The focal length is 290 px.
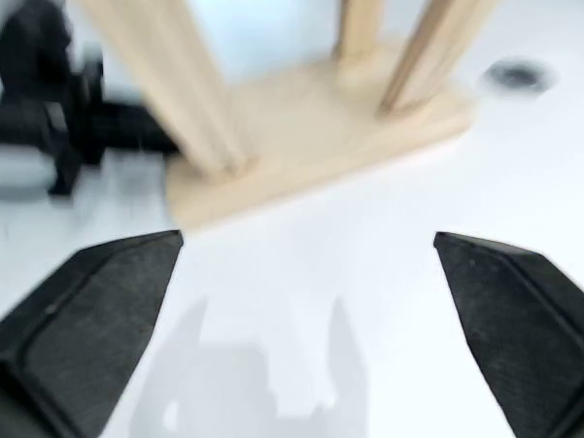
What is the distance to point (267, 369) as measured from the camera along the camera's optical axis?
0.496 ft

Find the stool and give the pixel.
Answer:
(303, 128)

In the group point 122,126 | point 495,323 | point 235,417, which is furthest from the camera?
point 122,126

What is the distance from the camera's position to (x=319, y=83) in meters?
0.261

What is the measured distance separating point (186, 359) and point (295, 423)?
0.218 feet

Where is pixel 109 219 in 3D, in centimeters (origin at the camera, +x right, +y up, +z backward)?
(-13.5, 0.0, -22.1)

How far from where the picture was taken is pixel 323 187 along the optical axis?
0.219 meters

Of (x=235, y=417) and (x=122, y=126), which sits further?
(x=122, y=126)

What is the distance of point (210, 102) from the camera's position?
0.154 metres

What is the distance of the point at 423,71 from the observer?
19.7 centimetres

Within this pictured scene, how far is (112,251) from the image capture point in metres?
0.070

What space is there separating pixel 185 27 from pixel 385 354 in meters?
0.174

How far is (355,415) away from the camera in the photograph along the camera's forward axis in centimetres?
13.5

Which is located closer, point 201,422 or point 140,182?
point 201,422

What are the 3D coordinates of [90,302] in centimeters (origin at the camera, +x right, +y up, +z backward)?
(-4.1, -1.7, -6.0)

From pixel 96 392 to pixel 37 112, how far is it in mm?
184

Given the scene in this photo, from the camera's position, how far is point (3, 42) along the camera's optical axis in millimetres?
163

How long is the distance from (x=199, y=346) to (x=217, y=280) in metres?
0.039
